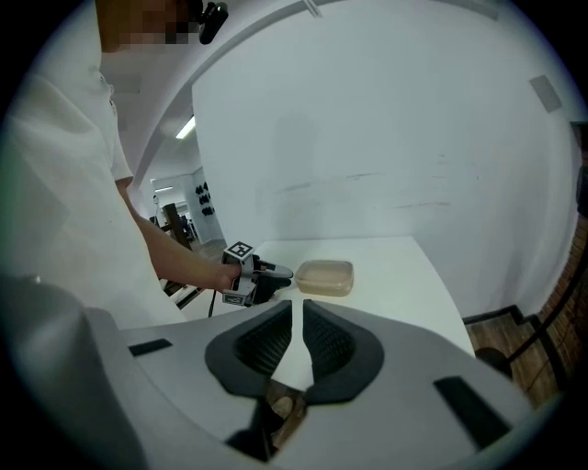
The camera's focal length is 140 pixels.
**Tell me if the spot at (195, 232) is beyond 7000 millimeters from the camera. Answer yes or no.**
No

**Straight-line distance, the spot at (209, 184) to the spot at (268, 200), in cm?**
~55.8 centimeters

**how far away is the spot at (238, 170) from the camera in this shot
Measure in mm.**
~765 millimeters

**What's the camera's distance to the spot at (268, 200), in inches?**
~29.8 inches

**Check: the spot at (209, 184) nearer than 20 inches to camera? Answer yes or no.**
No

